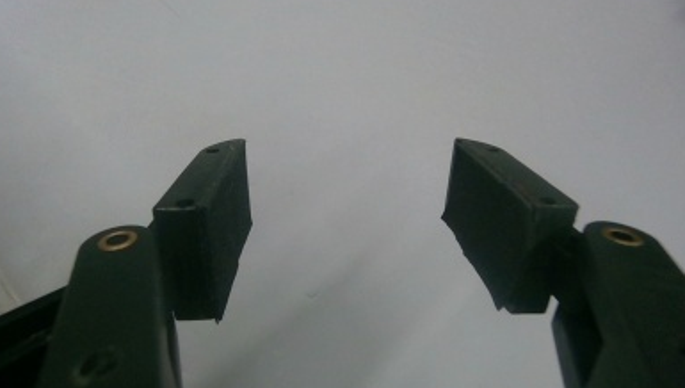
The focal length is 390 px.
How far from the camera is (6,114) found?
0.16 m

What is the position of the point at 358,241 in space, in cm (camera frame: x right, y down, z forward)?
(0.7, 2.0, 16.5)

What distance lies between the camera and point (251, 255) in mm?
153

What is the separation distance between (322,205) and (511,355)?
9.7cm

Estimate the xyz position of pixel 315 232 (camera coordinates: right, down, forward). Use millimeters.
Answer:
(-11, 16, 163)

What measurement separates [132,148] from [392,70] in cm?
14.0

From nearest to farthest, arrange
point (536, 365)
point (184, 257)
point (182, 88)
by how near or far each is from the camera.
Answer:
point (184, 257) → point (536, 365) → point (182, 88)

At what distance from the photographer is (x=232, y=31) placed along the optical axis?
20.9 cm

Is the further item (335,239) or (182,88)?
(182,88)

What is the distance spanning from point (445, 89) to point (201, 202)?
0.18m

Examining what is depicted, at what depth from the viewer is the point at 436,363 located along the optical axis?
148 mm

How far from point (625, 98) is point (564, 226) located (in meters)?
0.23

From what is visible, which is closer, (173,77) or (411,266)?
(411,266)

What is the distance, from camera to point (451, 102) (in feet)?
0.71

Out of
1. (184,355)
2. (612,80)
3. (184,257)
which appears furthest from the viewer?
(612,80)

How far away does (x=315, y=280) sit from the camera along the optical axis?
0.502 feet

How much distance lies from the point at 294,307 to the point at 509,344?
0.09m

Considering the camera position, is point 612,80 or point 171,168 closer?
point 171,168

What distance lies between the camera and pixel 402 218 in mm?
175

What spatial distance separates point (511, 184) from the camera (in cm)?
8.6

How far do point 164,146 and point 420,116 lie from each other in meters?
0.13

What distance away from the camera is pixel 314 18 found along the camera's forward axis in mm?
226

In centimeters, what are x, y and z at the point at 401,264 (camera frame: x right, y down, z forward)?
(2.5, 3.0, 16.4)
